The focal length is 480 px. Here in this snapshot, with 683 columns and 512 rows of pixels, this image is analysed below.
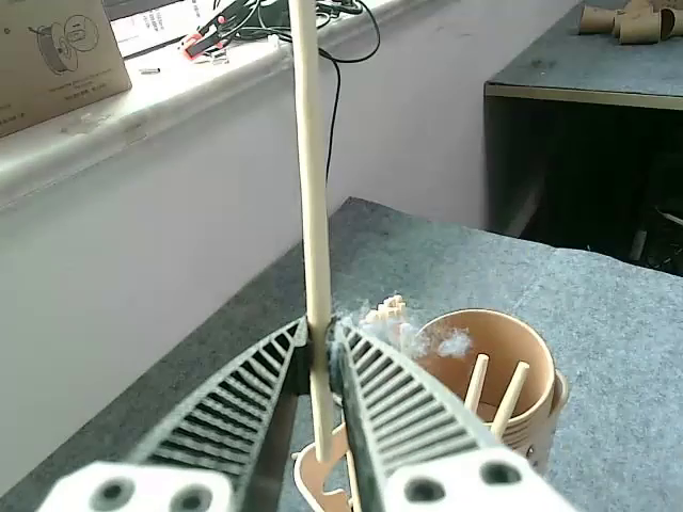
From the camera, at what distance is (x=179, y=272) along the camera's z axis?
0.535m

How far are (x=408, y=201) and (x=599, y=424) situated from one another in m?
0.575

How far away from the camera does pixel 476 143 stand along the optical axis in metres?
1.113

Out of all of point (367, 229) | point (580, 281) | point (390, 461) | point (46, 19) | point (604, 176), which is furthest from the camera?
point (604, 176)

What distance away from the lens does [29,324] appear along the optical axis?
0.421 meters

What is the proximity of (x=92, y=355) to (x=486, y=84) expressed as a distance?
0.952 metres

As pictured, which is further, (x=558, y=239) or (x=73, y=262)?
(x=558, y=239)

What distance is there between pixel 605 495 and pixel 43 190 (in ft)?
1.647

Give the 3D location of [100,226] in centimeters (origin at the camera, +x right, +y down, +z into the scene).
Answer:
(-22.4, -2.7, 45.1)

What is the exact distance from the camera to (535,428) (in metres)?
0.237

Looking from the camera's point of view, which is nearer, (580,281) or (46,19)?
(46,19)

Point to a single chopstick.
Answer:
[311,192]

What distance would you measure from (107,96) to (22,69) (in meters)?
0.075

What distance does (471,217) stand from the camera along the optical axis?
1192 millimetres

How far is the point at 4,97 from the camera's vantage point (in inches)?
14.95

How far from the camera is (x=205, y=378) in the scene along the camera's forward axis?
1.676 feet

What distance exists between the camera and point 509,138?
4.206 ft

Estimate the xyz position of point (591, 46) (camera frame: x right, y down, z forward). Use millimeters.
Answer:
(615, -516, 1187)
